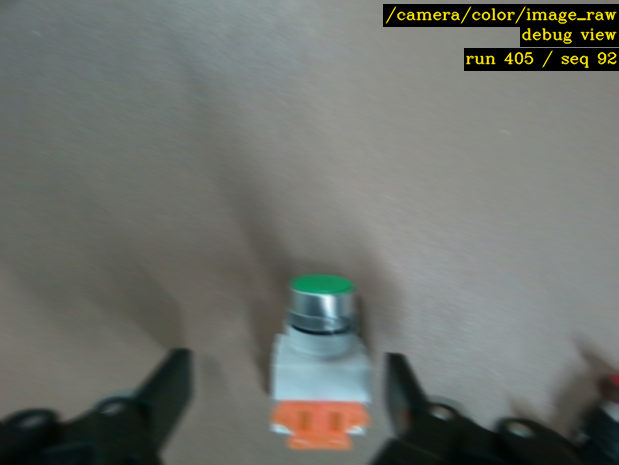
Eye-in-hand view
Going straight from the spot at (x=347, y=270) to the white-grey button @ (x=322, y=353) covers 4 centimeters.
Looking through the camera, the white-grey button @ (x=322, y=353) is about 13 centimeters away.
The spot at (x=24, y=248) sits 15 centimeters from the camera.
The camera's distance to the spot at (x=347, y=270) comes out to 16 centimeters.
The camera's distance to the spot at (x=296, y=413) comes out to 13 centimeters.
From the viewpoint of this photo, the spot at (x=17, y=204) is 15 centimeters away.
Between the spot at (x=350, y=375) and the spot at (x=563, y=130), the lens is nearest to the spot at (x=350, y=375).
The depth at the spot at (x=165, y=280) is 16 centimeters.
